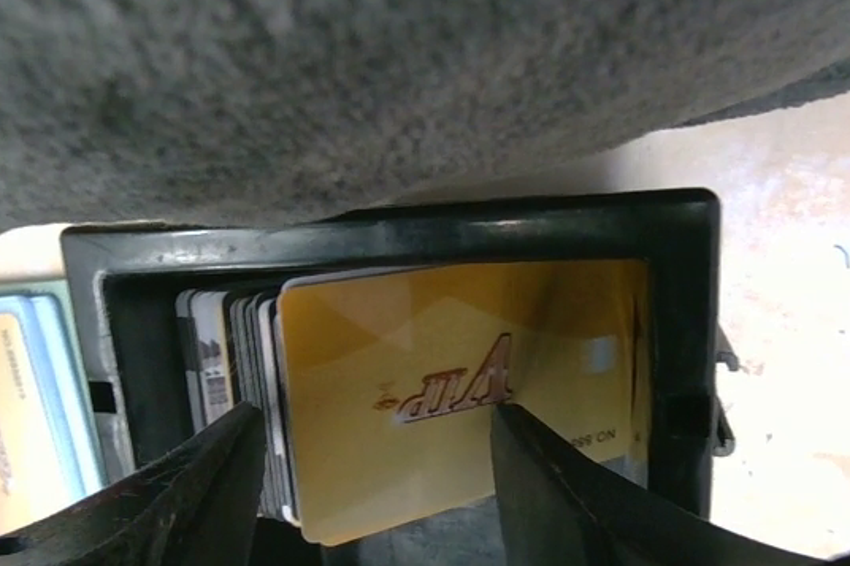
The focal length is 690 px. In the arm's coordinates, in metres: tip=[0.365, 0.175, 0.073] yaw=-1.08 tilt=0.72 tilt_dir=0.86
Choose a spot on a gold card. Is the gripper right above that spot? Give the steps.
Gold card: at (414, 346)
Going straight down, the gripper lands at: (380, 414)
Error right in the image ≈ 0.011 m
Error up in the image ≈ 0.018 m
Image right, in the arm's axes = (cos(yaw), sin(yaw)) = (cos(-1.08), sin(-1.08)) = (0.471, -0.882)
Image up, in the arm's axes = (-sin(yaw), cos(yaw)) = (0.882, 0.471)
Move = error right * image right + error up * image up = 0.011 * (0.471, -0.882) + 0.018 * (0.882, 0.471) = (0.021, -0.001) m
Goal = tip + move = (0.365, 0.175) + (0.021, -0.001) = (0.386, 0.174) m
Distance to move = sqrt(0.021^2 + (-0.001)^2) = 0.021 m
Lined up (within 0.02 m)? 0.021 >= 0.02, so no
